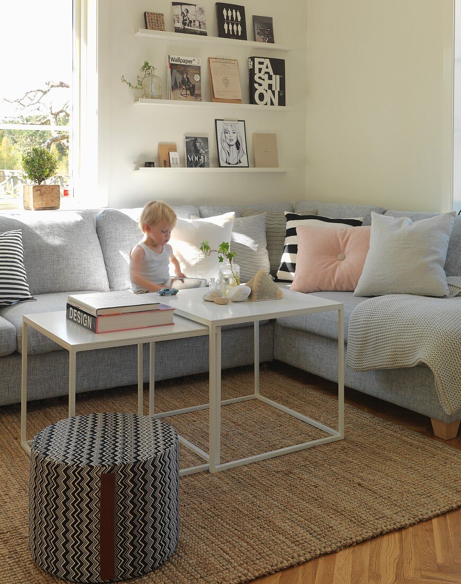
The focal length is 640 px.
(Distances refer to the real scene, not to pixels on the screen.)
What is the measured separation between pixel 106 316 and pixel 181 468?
24.5 inches

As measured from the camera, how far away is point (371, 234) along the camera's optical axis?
10.7 ft

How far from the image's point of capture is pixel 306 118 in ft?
14.9

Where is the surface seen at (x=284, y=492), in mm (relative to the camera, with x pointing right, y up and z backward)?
(176, -660, -2119)

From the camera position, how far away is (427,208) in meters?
3.66

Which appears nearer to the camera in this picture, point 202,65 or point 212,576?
point 212,576

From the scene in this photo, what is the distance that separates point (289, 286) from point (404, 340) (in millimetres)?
1074

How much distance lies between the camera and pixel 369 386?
9.32 feet

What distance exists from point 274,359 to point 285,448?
3.46 feet

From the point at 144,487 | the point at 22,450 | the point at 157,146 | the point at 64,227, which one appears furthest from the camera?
the point at 157,146

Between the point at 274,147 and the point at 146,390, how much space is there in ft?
6.74

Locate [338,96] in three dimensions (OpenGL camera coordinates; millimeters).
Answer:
(710, 1285, -4246)

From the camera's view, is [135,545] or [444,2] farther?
[444,2]

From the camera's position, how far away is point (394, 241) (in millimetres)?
3086

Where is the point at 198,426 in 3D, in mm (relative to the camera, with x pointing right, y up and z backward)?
(-132, -557, -2682)

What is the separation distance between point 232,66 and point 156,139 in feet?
2.38

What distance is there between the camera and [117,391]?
3107 millimetres

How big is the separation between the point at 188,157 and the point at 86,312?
2108mm

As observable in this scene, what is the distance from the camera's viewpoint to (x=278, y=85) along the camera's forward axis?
434 cm

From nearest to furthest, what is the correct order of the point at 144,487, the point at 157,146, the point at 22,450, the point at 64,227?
the point at 144,487 < the point at 22,450 < the point at 64,227 < the point at 157,146

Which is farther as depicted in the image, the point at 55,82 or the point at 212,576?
the point at 55,82

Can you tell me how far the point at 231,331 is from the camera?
10.7 feet

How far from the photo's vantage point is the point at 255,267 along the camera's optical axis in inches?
145
